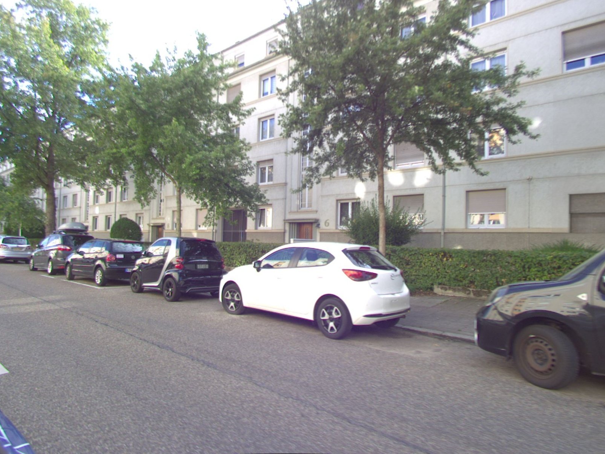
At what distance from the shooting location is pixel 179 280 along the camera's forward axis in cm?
864

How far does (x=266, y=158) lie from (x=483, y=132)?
56.9ft

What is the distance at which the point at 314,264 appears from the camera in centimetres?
643

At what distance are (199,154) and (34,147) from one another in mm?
20067

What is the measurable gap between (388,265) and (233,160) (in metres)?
13.0

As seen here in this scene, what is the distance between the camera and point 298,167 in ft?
79.6

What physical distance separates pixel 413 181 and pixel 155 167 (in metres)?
12.4

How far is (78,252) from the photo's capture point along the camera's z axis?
40.4 ft

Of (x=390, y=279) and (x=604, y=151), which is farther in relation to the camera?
(x=604, y=151)

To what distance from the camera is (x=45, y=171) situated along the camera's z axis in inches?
1246

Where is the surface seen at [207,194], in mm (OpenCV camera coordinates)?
(-4265, -1430, 16832)

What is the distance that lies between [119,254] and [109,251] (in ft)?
1.03

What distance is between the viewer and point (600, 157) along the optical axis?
14.4 meters

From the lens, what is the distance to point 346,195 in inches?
845

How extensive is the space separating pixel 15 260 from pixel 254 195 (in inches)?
571

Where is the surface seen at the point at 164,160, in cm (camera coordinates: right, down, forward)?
(-705, -329, 1899)

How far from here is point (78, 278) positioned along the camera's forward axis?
44.6 ft

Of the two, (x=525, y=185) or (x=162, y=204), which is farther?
(x=162, y=204)

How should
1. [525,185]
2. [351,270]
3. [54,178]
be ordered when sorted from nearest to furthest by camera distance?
1. [351,270]
2. [525,185]
3. [54,178]

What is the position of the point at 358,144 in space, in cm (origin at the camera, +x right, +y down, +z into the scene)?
(170, -243, 1152)

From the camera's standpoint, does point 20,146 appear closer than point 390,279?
No

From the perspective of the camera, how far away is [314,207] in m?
23.1

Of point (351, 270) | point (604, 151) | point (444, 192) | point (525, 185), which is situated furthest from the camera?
point (444, 192)
